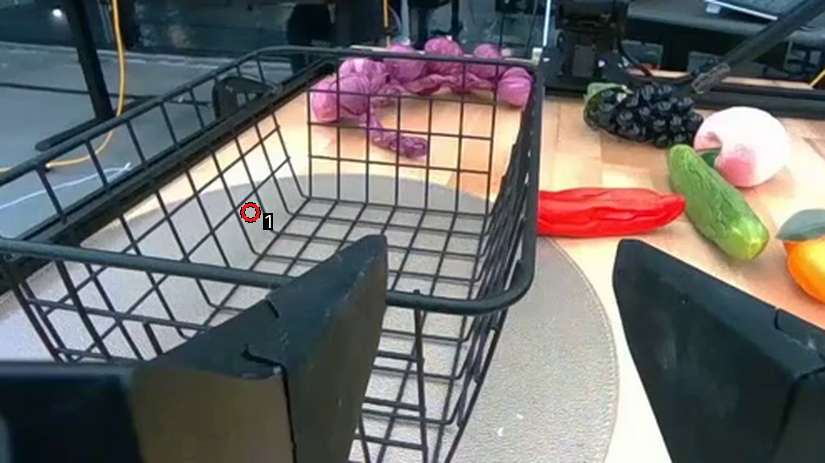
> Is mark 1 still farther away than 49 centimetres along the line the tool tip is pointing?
nope
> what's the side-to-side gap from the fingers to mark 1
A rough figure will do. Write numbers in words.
left: nineteen centimetres
